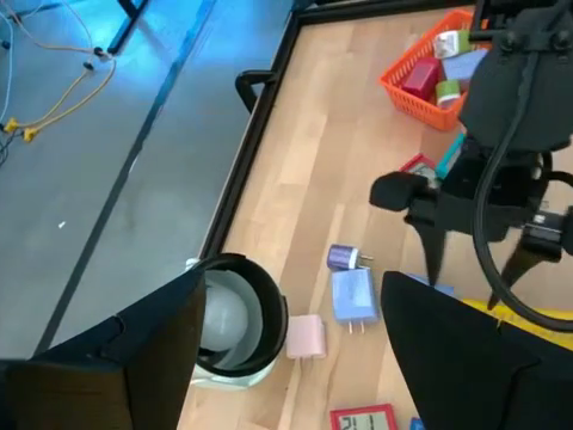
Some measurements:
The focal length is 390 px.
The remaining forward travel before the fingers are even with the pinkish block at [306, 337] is 26.3 centimetres.
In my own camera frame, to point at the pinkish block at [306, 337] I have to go down.
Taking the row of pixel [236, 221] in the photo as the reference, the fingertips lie below it.
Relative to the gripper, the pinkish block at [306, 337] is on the right.
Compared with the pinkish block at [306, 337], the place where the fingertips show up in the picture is higher.
